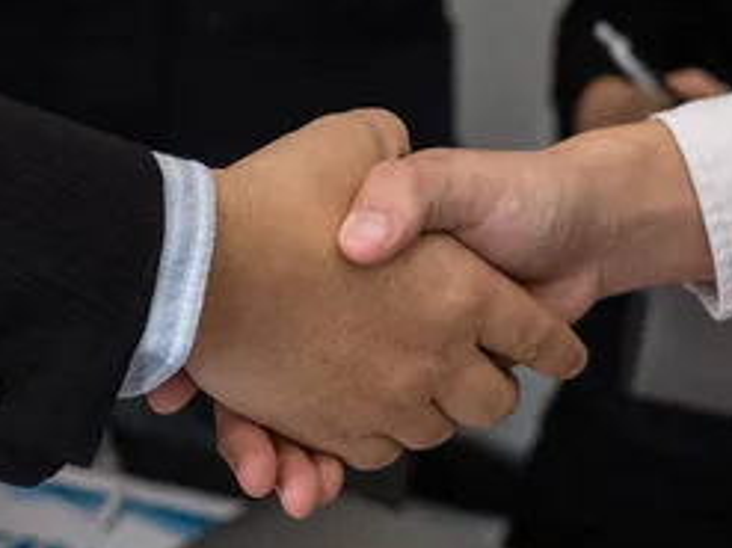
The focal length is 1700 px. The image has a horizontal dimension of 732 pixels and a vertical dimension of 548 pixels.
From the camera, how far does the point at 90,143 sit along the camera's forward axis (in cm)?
74

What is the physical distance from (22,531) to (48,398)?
413 mm

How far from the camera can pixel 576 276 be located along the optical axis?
2.93 ft

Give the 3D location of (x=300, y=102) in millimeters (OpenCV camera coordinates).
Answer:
(-48, -127, 1262)

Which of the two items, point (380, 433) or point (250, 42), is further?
point (250, 42)

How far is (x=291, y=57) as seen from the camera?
4.21 feet

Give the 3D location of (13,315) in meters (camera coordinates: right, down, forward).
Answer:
(-0.14, 0.02, 0.71)

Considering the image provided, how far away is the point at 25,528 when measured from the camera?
1114 mm

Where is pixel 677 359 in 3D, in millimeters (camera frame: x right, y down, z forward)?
(187, 52, 1015)

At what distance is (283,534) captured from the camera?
1.05 meters

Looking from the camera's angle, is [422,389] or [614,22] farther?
[614,22]

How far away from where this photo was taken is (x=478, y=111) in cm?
210

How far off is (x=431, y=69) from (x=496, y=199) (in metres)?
0.52

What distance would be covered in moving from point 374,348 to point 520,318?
3.1 inches

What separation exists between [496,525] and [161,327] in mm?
922

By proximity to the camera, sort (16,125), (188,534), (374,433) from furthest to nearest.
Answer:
(188,534) → (374,433) → (16,125)

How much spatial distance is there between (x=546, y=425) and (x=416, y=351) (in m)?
0.49

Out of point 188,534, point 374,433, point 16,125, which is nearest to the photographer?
point 16,125

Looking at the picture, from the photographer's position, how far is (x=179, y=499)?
1.15 meters

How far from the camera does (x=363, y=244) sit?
803 millimetres

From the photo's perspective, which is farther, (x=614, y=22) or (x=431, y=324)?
(x=614, y=22)

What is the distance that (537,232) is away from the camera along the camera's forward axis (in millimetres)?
863
